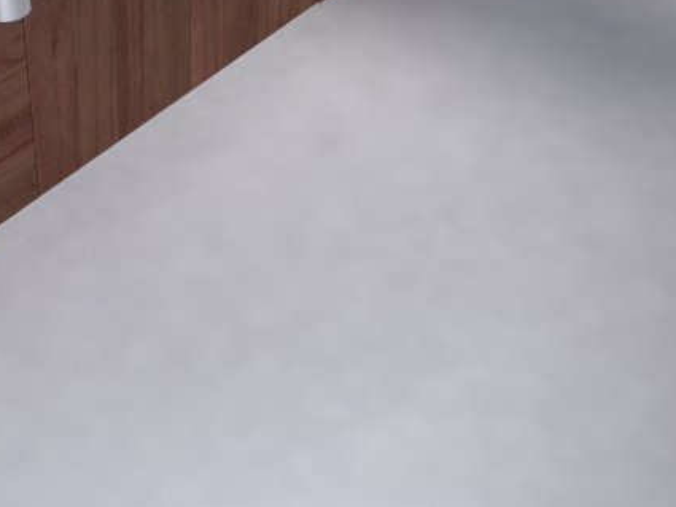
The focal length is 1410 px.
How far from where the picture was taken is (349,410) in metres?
1.68

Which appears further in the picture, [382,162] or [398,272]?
[382,162]

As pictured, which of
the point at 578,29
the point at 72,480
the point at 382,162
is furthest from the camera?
the point at 578,29

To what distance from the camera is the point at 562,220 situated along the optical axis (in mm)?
1948

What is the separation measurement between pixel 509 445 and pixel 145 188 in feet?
2.05

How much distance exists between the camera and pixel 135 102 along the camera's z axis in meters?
1.99

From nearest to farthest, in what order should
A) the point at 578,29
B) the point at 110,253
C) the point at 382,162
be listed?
the point at 110,253 < the point at 382,162 < the point at 578,29

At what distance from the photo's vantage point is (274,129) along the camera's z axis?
205cm

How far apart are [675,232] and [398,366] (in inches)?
18.5

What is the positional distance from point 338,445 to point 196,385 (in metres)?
0.19

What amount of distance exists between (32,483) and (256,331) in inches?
13.6

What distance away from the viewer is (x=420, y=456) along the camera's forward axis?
5.36 feet

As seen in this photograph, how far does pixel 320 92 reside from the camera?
212 centimetres

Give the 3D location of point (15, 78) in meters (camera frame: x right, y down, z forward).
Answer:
(-0.41, -0.22, 1.74)

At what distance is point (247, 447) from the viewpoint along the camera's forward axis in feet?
5.33

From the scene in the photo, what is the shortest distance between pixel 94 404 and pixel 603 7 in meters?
1.16

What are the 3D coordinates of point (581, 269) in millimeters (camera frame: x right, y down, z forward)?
(319, 20, 1879)

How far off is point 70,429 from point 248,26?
2.57 ft

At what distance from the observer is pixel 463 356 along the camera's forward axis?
5.75 ft

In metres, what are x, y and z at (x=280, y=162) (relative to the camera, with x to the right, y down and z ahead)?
(-0.08, -0.13, 1.99)

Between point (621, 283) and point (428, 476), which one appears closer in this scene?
point (428, 476)

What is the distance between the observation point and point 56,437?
63.5 inches

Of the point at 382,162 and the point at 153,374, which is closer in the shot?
the point at 153,374
